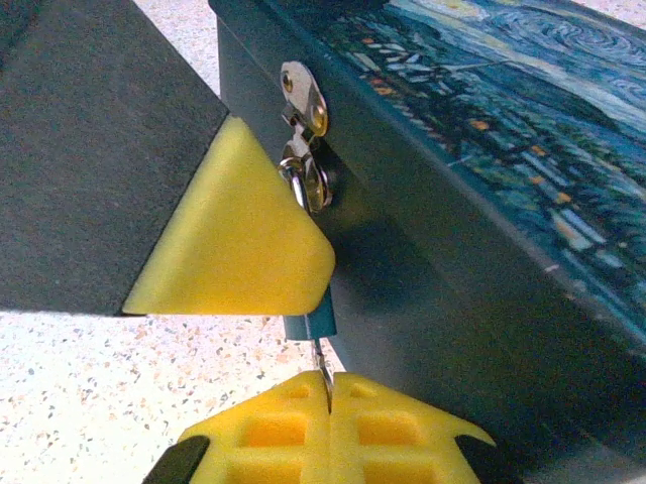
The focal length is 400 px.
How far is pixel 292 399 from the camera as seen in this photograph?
77 mm

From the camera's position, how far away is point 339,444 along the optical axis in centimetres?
6.1

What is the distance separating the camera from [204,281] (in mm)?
64

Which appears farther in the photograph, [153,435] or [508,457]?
[153,435]

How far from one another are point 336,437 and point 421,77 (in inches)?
2.68

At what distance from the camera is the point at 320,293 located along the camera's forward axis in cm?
8.6

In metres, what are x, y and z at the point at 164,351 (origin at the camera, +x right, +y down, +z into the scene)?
(-0.076, 0.050, 0.185)

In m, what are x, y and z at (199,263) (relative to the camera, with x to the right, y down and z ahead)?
(-0.020, 0.003, 0.063)

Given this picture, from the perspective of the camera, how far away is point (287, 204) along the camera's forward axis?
73 millimetres

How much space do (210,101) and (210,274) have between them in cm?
2.8

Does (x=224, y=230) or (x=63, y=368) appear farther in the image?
(x=63, y=368)

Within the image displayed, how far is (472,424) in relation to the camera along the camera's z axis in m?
0.07

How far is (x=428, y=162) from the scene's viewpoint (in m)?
0.06

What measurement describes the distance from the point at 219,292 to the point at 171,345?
0.14 meters

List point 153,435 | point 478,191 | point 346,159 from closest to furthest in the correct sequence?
point 478,191
point 346,159
point 153,435

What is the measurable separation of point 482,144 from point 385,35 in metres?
0.04

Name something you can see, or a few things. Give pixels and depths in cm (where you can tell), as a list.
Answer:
- padlock [311,325]: 8.7 cm
- silvery hasp [303,95]: 8.6 cm
- painted blue tin [485,152]: 6.2 cm
- key [322,365]

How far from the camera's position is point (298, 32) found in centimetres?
8.6
